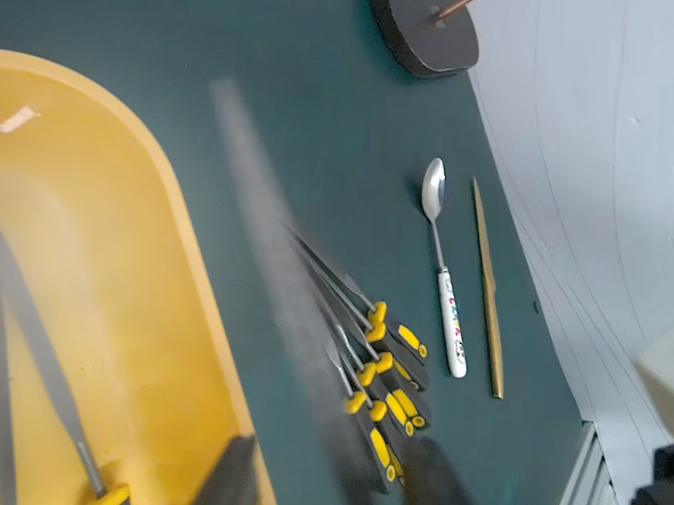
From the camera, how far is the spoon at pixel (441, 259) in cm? 41.9
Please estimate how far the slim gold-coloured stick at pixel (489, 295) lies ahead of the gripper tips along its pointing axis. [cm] 31.9
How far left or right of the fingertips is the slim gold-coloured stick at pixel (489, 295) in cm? right 15.4
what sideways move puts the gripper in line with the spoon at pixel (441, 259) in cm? right 9.4
